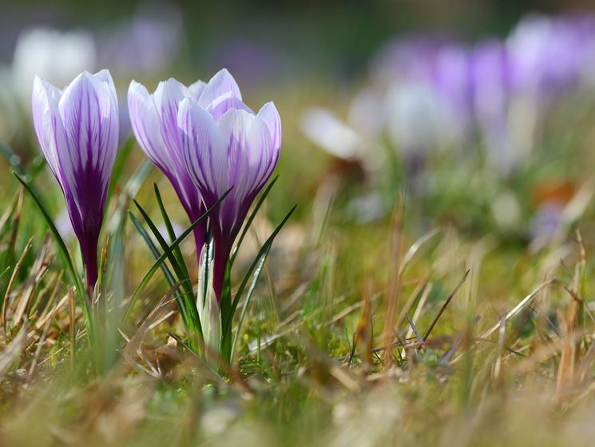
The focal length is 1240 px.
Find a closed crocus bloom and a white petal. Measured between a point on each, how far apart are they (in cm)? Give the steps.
Closed crocus bloom: at (227, 156), depth ≈ 48.2 cm
White petal: at (47, 121), depth ≈ 47.9 cm
Gap across the image ≈ 7.0 cm
Depth gap = 48.2 − 47.9 = 0.3 cm
Distance = √(gap across the image² + depth gap²) = √(7.0² + 0.3²) = 7.0 cm
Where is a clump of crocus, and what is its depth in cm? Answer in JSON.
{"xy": [208, 173], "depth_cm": 48.1}
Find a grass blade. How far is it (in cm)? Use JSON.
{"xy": [65, 260], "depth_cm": 51.8}
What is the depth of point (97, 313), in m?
0.489
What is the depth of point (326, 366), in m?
0.480
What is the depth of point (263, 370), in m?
0.507
